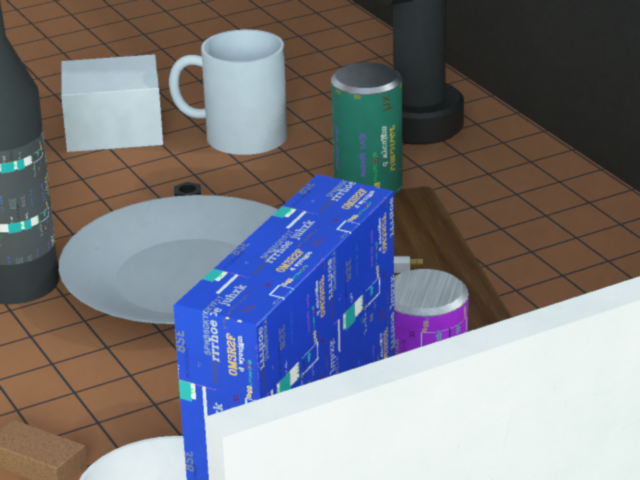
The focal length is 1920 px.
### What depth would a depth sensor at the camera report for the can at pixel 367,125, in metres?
I'd estimate 1.78 meters.

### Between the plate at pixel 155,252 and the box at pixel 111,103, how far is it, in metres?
Looks like 0.23 meters.

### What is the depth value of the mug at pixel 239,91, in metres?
Maybe 1.89 meters.

